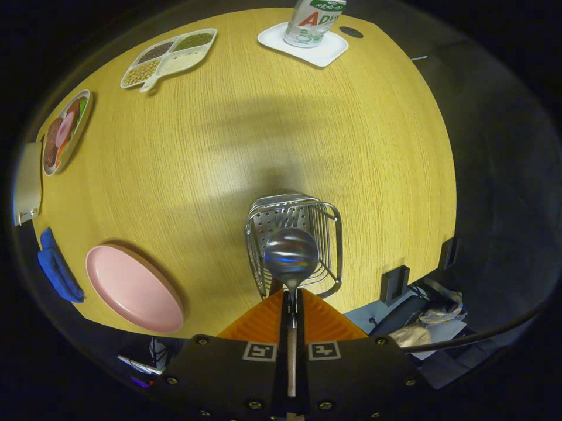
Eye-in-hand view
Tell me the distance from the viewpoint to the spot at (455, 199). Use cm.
~29.5 centimetres

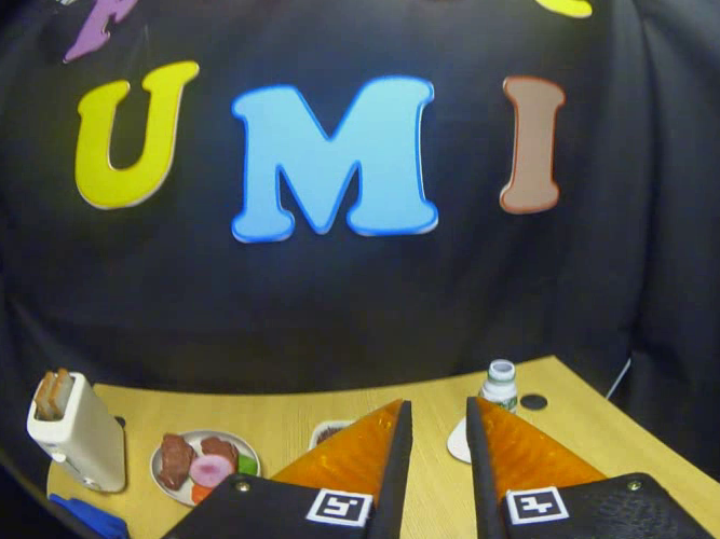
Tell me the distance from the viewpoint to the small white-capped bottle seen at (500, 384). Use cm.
~48.9 centimetres

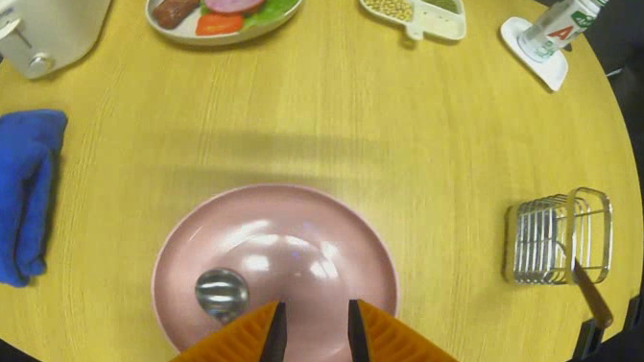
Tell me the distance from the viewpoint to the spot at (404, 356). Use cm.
~9.2 centimetres

